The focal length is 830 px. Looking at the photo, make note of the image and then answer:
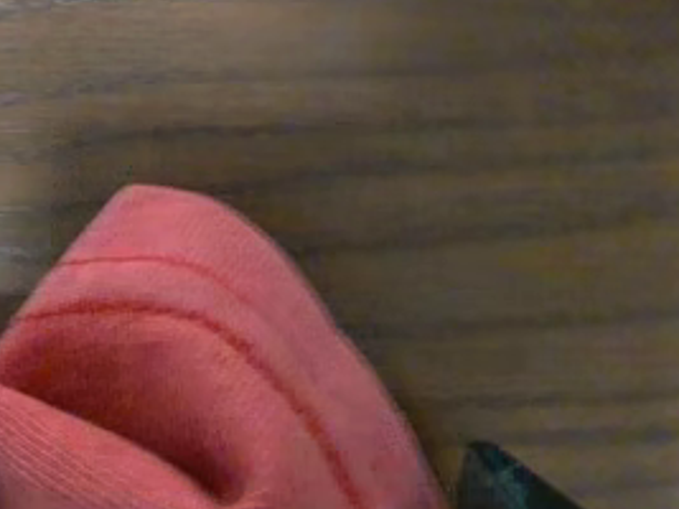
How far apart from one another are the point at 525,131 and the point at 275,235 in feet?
0.116

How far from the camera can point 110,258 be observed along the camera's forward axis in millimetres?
96

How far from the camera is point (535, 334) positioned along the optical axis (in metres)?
0.112

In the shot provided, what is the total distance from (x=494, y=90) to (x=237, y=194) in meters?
0.036

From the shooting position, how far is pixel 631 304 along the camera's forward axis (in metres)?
0.115

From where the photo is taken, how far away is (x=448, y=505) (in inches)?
3.17

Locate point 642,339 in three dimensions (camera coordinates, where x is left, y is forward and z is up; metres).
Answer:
(-0.038, 0.115, -0.011)

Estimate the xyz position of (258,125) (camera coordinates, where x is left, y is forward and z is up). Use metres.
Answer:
(0.011, 0.106, 0.017)

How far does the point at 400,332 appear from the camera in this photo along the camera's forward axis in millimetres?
109

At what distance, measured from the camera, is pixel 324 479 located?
0.316 ft

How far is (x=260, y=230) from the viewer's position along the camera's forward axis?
0.347ft

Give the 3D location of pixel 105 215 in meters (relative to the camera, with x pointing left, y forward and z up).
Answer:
(0.030, 0.101, 0.005)

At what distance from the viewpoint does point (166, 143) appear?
0.339 ft

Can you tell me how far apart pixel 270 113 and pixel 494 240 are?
33 mm

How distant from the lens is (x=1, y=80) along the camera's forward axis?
0.099 m

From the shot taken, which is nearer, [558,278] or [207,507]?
[207,507]

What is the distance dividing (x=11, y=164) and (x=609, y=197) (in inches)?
3.05
